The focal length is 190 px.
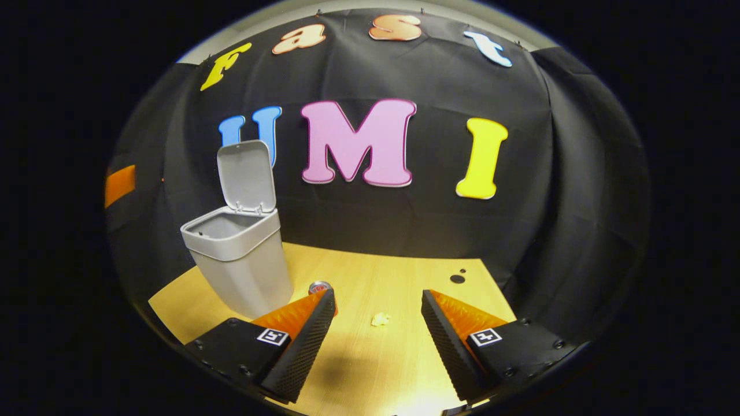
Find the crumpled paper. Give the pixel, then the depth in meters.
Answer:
[380,318], 0.430 meters

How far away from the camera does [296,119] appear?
1.696 ft

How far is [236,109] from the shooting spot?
458 mm

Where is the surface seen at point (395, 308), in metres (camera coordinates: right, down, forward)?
(0.068, 0.319, 0.476)

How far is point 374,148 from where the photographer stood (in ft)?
1.787

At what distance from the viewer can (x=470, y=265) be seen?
67.7 cm

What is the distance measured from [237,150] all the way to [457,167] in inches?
26.08

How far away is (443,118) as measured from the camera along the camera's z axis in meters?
0.477

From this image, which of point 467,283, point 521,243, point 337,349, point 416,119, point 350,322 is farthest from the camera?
point 521,243

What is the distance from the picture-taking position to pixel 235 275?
27.8 centimetres

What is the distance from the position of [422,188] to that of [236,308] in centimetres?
72.8

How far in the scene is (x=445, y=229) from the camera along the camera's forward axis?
0.658 meters

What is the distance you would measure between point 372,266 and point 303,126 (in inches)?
24.92

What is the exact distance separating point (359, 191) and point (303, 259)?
392 millimetres

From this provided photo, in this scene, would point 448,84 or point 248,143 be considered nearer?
point 248,143

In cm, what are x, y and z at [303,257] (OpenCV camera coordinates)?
(-28.9, 21.2, 70.9)

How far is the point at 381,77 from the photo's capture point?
0.435 m

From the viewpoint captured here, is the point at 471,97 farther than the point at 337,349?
Yes
